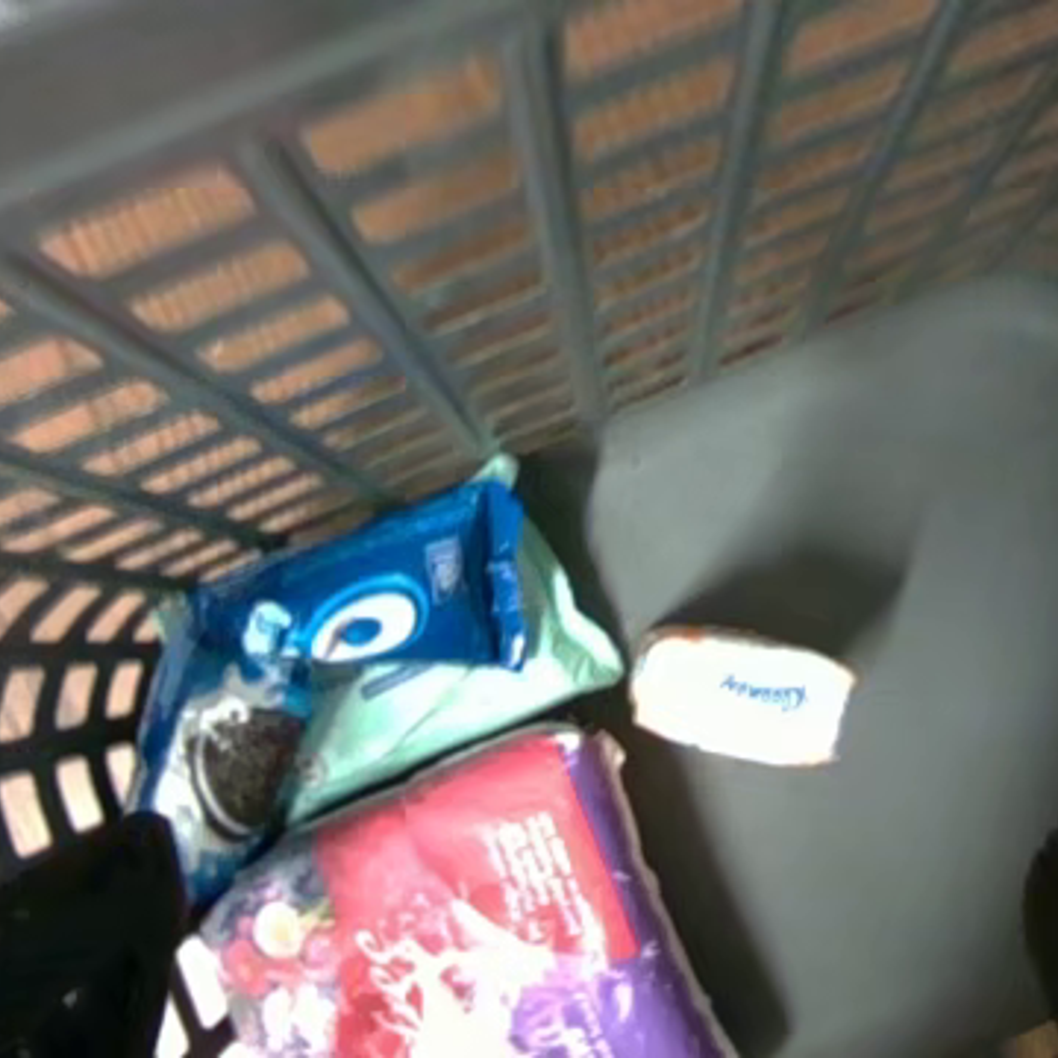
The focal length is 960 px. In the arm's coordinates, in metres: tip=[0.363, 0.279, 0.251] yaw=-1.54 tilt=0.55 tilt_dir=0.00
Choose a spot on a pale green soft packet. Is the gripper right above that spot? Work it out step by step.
Pale green soft packet: at (395, 709)
Going straight down, the gripper lands at: (582, 699)
Error right in the image: about -0.057 m
Error up in the image: about -0.002 m
Image right, in the arm's axes = (cos(yaw), sin(yaw)) = (cos(-1.54), sin(-1.54)) = (0.031, -1.000)
Image up, in the arm's axes = (-sin(yaw), cos(yaw)) = (1.000, 0.031)
Move = error right * image right + error up * image up = -0.057 * (0.031, -1.000) + (-0.002) * (1.000, 0.031) = (-0.004, 0.057) m
New position = tip + move = (0.363, 0.279) + (-0.004, 0.057) = (0.359, 0.336) m
Distance to move = sqrt((-0.004)^2 + 0.057^2) = 0.057 m
Lined up (within 0.02 m)? 0.057 >= 0.02, so no
